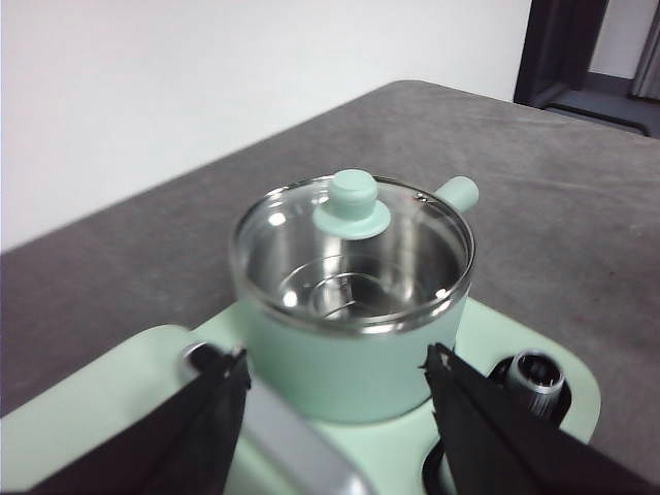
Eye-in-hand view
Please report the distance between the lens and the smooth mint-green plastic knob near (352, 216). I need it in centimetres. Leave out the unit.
28.5
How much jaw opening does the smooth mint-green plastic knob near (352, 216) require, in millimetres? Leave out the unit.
42
